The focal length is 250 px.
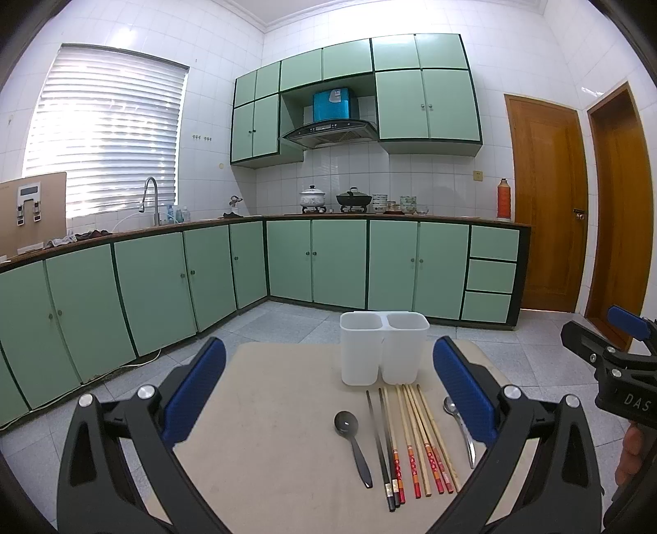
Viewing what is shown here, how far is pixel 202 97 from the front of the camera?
181.4cm

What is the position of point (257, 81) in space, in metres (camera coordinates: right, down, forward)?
(-0.750, -1.939, 2.005)

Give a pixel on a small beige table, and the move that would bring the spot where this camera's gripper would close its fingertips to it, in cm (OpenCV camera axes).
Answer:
(279,431), offset (-7.5, 20.8, 18.5)

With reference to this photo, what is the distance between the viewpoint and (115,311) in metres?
0.991

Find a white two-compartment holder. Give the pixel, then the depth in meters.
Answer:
(383,347), 0.408 meters

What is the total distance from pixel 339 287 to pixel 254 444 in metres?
1.748

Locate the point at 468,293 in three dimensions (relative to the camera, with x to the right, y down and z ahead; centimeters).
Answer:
(98.4, 16.7, 160.0)

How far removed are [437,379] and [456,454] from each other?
0.618ft

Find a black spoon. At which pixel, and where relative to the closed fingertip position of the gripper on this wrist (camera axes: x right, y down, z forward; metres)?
(352, 440), offset (0.032, 0.208, 0.170)

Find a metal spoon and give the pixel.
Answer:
(460, 427)

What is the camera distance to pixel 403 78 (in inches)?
58.97

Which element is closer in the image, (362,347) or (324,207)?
(362,347)

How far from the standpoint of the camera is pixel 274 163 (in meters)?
2.497

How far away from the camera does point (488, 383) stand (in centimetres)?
7.4

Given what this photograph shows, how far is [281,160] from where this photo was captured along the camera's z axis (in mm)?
2425

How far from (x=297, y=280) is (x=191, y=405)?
2.113 metres

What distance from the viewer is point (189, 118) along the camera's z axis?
175.7 centimetres

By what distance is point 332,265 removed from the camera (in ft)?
6.572

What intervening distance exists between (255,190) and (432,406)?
2.891 m

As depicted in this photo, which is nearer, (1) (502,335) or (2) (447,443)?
(2) (447,443)

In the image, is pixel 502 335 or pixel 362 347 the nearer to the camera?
pixel 362 347
